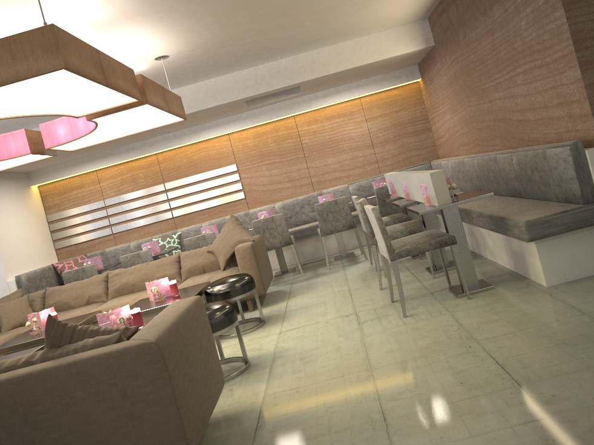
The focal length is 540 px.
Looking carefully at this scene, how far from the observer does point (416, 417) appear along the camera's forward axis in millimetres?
2263

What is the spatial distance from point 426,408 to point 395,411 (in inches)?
5.2

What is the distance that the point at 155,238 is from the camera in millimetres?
7542

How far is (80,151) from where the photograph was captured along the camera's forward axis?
6963 millimetres

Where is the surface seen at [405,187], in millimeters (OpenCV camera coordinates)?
(949, -313, 4696)

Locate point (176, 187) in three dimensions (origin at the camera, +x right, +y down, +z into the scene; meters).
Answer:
(-1.72, -0.51, 7.64)

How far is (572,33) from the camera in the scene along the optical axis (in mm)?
3179

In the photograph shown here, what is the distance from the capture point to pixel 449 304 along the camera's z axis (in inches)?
143

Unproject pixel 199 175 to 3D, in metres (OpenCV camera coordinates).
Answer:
(-1.39, -0.67, 7.61)

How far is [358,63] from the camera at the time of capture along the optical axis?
20.1 feet

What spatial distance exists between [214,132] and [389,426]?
573 cm

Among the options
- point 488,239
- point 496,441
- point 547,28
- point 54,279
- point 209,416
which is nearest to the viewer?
point 496,441

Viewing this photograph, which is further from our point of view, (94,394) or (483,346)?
(483,346)

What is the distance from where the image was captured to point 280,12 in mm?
4474

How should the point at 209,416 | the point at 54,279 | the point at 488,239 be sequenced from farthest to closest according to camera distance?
the point at 54,279 → the point at 488,239 → the point at 209,416

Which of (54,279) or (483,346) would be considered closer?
(483,346)

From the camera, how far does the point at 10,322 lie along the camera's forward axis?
17.4 feet

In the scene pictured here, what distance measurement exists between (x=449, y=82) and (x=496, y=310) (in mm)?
3458

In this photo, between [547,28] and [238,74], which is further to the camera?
[238,74]

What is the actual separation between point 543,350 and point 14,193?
22.1ft

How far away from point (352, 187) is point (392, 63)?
5.75ft

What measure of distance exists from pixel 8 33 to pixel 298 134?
4.49 m

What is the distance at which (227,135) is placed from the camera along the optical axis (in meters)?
7.56
